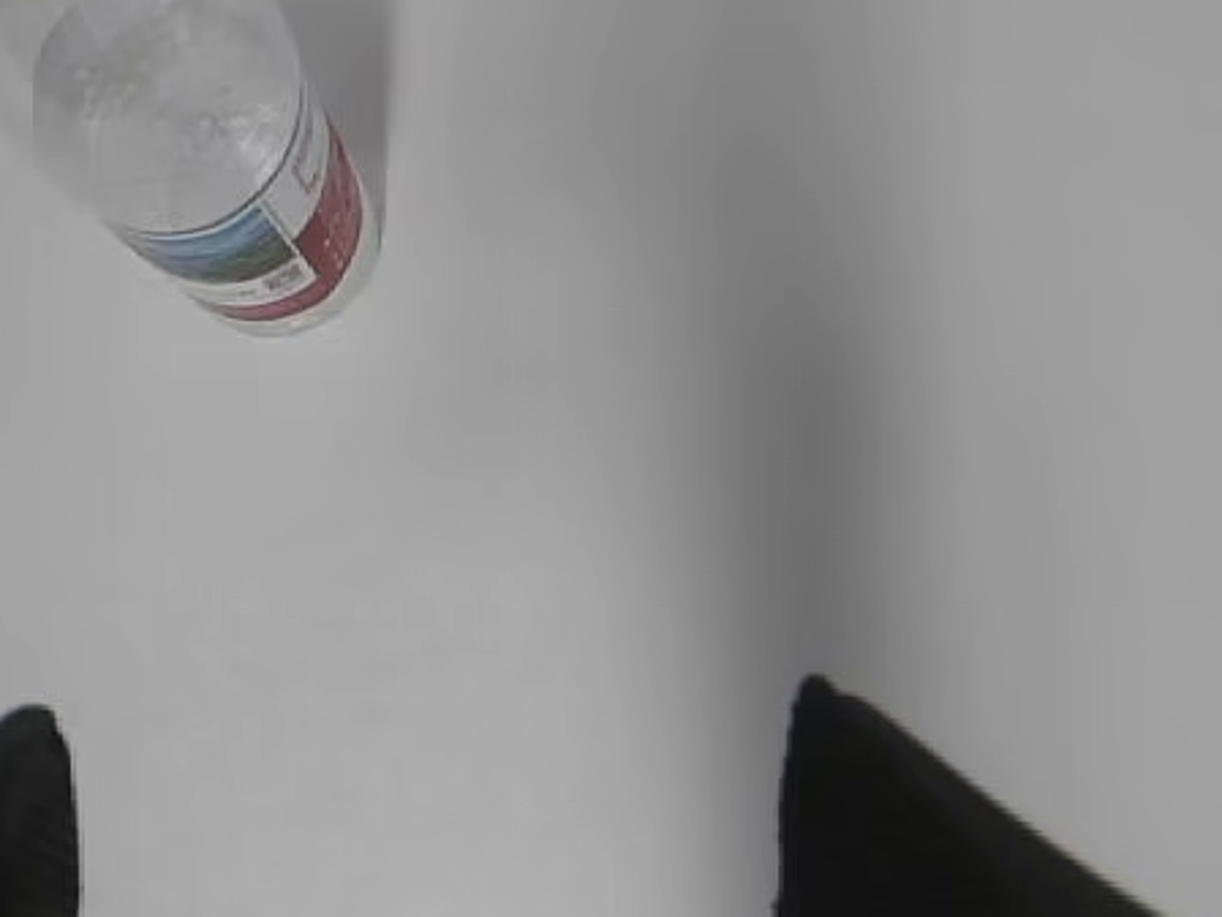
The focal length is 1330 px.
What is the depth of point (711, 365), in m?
0.410
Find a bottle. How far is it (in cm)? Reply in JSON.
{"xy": [126, 42], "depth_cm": 25.3}
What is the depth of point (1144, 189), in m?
0.402
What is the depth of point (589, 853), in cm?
40.2
